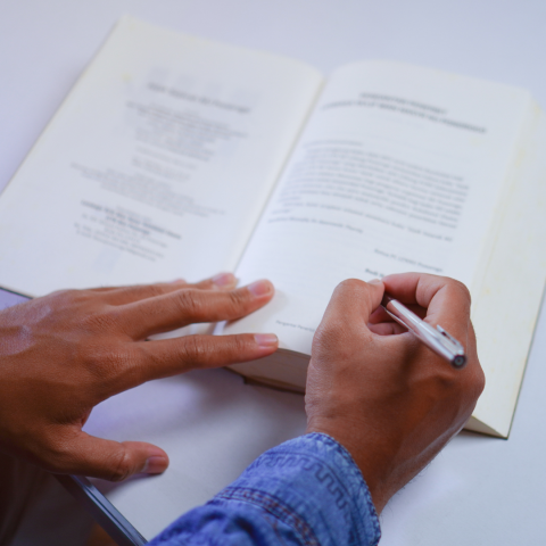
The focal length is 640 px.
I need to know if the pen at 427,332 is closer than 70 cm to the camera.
yep
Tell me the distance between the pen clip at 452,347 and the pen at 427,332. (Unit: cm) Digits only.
1.7
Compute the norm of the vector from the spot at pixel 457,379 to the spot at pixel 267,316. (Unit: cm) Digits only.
13.0
